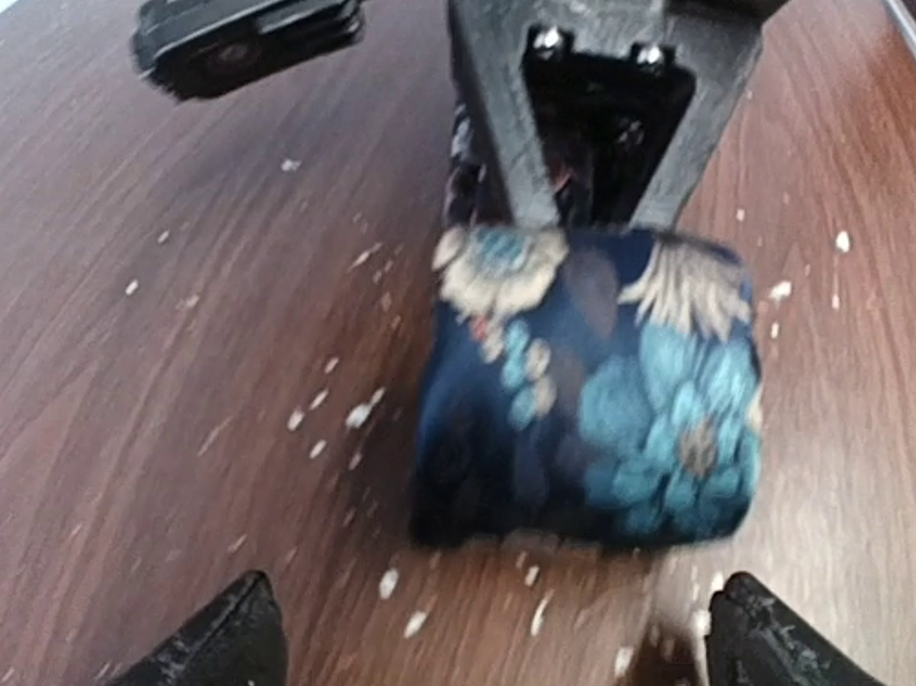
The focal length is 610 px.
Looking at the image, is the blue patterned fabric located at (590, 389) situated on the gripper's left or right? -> right
